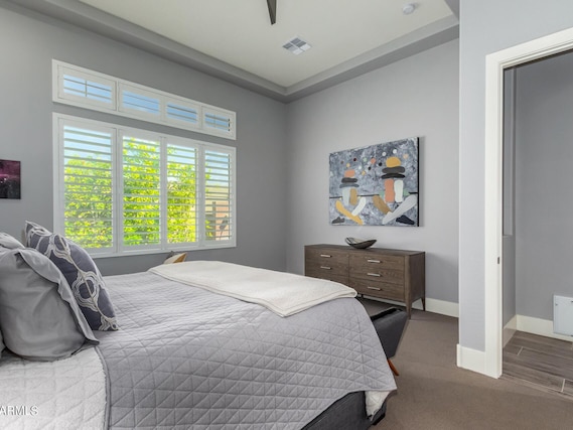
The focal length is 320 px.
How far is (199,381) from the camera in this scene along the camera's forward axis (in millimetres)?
1035

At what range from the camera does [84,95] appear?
331 cm

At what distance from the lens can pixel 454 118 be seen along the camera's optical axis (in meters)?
3.52

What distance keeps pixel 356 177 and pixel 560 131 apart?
2097mm

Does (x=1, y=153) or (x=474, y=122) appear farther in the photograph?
(x=1, y=153)

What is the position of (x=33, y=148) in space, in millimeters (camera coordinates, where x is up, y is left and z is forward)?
(615, 2340, 3030)

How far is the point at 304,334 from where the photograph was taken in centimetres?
137

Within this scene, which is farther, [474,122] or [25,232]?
[474,122]

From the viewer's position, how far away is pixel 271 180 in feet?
16.8

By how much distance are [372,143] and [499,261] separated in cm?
241

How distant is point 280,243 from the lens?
17.2 feet

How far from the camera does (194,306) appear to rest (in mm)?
1502

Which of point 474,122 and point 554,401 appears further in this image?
point 474,122

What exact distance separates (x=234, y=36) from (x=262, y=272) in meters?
2.80

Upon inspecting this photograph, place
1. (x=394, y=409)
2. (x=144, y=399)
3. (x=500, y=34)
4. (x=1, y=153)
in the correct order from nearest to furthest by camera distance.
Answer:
1. (x=144, y=399)
2. (x=394, y=409)
3. (x=500, y=34)
4. (x=1, y=153)

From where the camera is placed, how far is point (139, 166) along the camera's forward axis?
368cm

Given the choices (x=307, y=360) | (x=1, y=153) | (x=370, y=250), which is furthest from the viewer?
(x=370, y=250)

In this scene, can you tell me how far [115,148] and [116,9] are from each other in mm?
1334

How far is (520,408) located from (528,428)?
192mm

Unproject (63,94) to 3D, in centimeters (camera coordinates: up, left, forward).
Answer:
(118, 217, 319)

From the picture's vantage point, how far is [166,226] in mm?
3887

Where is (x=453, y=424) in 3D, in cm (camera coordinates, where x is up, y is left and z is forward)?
(-111, -89, 171)

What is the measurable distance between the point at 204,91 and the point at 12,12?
1.95 meters
